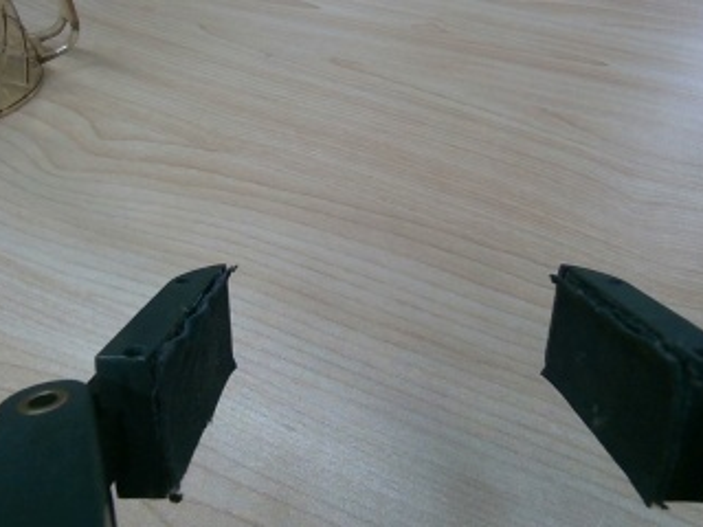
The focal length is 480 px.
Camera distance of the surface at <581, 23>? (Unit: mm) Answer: 290 mm
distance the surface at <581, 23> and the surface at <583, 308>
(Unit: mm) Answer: 275 mm
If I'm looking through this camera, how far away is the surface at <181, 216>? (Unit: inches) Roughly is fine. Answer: 8 in
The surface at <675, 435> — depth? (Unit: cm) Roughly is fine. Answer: 7 cm
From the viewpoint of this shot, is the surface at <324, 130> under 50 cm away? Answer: Yes
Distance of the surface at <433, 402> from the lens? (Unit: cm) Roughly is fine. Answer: 15 cm
